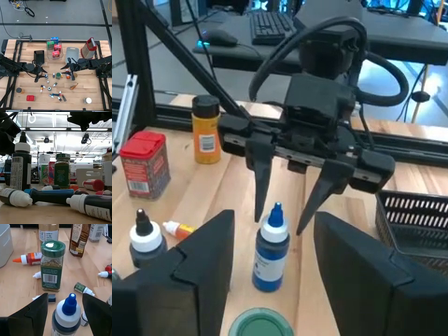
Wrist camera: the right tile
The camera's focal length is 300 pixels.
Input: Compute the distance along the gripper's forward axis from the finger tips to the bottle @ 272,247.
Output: The along-axis distance from the fingertips to the bottle @ 272,247 works out to 15.7 cm.
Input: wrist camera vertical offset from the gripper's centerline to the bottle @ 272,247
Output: In the gripper's frame, the bottle @ 272,247 sits relative to its pointing line, up or down, at 12.1 cm down.
